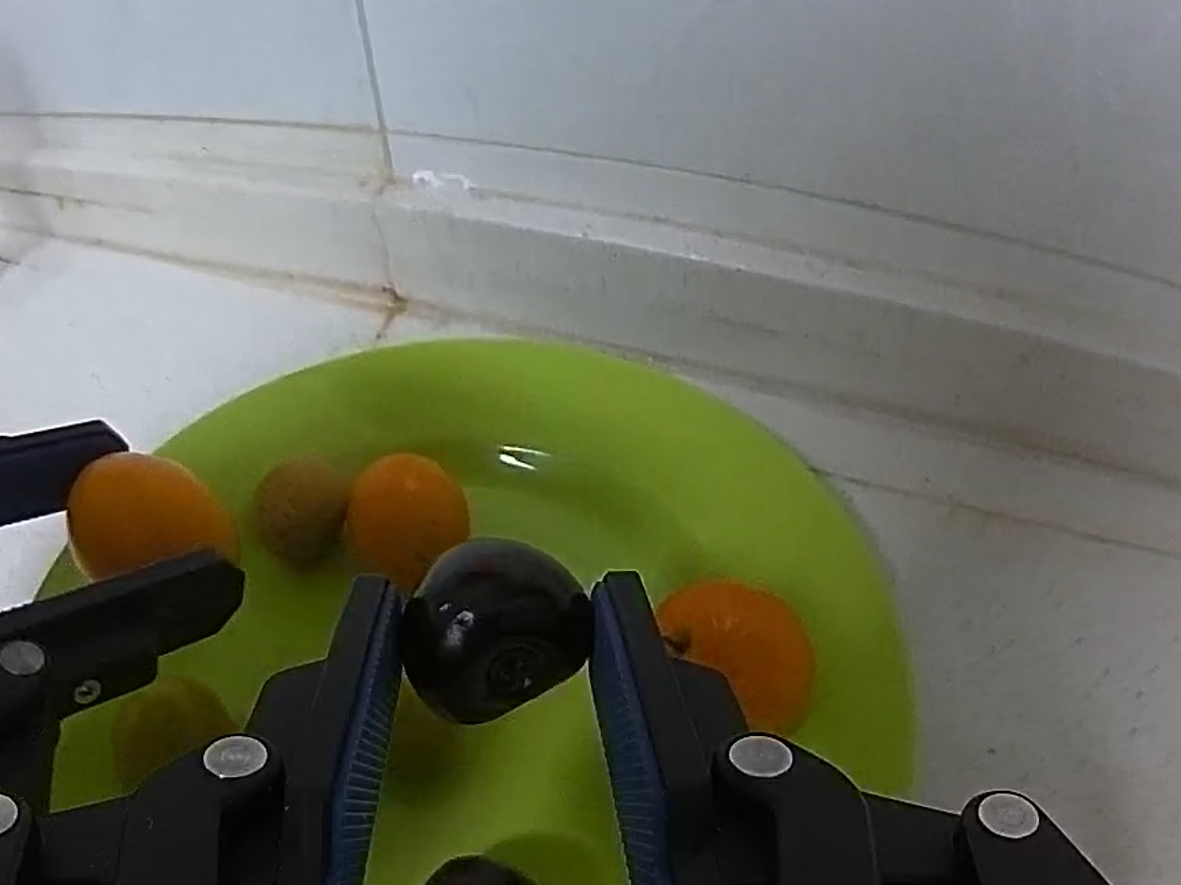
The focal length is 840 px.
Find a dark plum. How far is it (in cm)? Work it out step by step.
Pixel: (493, 631)
Opposite edges: (448, 550), (533, 699)
Size in the image = √((533 - 448)² + (699 - 550)²) = 172 px
Actual size ≈ 2.4 cm
Depth = focal length × actual size / size in the image = 840 × 2.4 / 172 = 11.7 cm
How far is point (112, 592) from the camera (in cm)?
12.3
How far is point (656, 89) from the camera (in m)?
0.22
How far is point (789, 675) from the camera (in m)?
0.15
